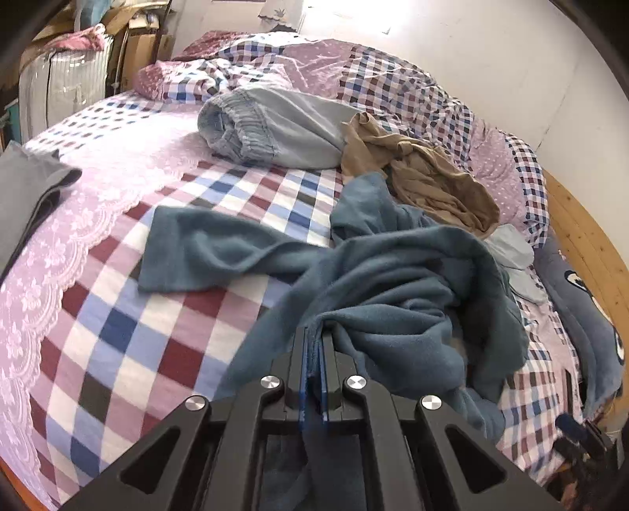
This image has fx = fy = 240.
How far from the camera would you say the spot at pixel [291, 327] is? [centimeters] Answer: 14.8 centimeters
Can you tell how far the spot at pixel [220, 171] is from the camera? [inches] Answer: 11.1 inches
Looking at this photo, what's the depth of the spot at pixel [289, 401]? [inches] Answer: 2.7 inches
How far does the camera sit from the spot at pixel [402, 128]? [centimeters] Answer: 56.9 centimeters
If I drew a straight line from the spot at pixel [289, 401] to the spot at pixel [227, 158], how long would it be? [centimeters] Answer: 34.4 centimeters
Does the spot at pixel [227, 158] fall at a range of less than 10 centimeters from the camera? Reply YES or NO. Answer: NO
